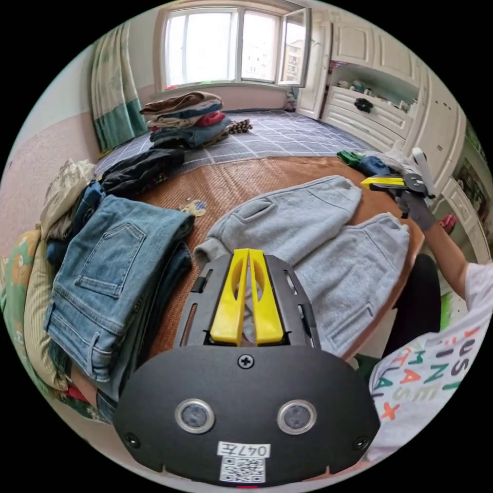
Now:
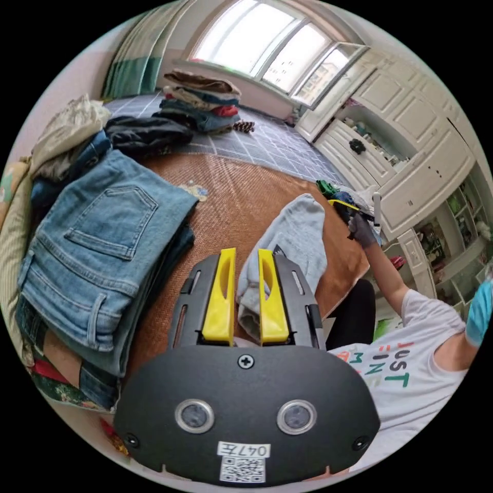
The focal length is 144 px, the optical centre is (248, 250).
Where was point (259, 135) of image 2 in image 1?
[260, 130]
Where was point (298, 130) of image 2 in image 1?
[301, 112]
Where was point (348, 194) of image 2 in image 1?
[376, 157]
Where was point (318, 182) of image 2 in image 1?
[339, 154]
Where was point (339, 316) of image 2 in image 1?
[402, 306]
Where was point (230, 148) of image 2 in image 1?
[229, 152]
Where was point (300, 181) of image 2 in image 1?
[317, 159]
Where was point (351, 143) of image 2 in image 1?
[356, 104]
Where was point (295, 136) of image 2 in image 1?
[299, 119]
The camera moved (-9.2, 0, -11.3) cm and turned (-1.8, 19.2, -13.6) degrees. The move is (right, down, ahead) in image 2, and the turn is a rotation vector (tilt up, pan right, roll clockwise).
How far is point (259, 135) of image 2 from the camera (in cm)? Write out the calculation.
Match in image 1: (260, 130)
Lens distortion: too large to triangulate
Depth by eye ~ 123.9 cm
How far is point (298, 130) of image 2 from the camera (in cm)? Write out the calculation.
Match in image 1: (301, 112)
Lens distortion: too large to triangulate
Depth by eye ~ 218.3 cm
